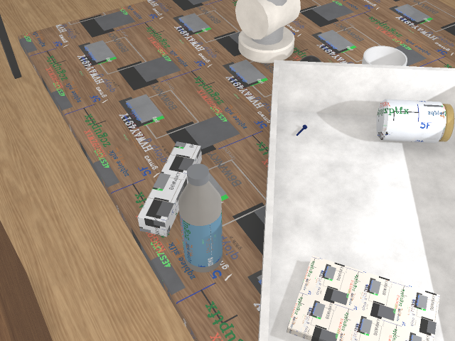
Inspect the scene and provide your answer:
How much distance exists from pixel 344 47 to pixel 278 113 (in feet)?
1.020

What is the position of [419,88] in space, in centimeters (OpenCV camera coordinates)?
(37.8, -16.2, 102.4)

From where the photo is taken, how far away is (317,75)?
1.025 meters

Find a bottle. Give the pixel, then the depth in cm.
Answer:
(201,221), 72.7 cm

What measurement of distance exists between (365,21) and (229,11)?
14.14 inches

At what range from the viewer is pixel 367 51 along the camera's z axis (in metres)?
1.087

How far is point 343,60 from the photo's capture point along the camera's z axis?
4.044ft

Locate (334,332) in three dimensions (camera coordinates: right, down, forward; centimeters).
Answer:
(14.9, 22.7, 72.7)

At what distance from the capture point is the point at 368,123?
1065 millimetres

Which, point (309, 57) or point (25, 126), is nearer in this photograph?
point (309, 57)

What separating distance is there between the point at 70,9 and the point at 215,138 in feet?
8.503

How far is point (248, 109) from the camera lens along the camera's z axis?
110.5 cm

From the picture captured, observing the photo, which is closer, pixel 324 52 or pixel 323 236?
pixel 323 236

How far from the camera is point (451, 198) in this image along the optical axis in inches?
36.17

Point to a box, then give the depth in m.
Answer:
(168, 190), 0.891 m

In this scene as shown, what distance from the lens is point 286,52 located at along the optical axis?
4.004 ft

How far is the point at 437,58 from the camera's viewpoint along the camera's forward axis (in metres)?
1.234

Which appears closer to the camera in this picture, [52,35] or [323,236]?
[323,236]

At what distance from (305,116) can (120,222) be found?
1176 mm
